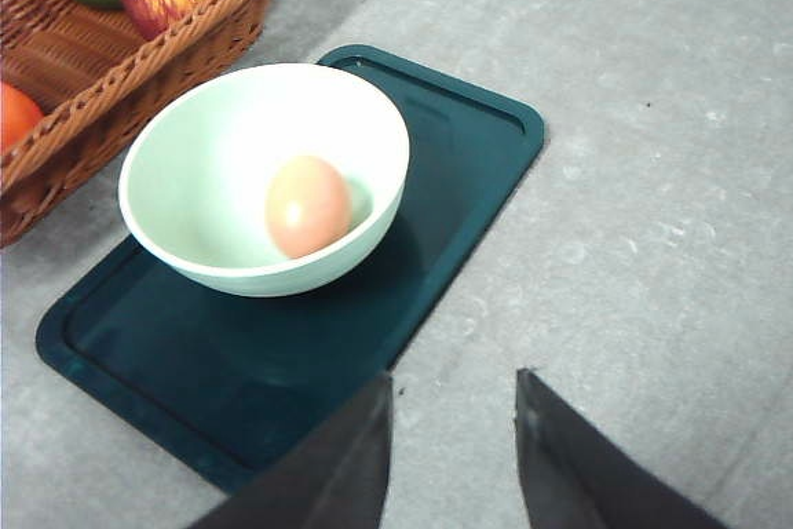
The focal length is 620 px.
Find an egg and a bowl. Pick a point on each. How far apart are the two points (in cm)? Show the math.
Egg: pixel (307, 196), depth ≈ 30.2 cm
Bowl: pixel (200, 167), depth ≈ 32.0 cm
Offset across the image ≈ 6.1 cm
Depth offset = 32.0 - 30.2 = 1.8 cm
Distance = √(offset across the image² + depth offset²) = √(6.1² + 1.8²) = 6.4 cm
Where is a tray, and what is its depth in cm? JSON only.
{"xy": [225, 378], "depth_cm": 29.3}
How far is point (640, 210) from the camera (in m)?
0.35
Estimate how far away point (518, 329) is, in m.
0.31
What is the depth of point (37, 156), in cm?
30.4
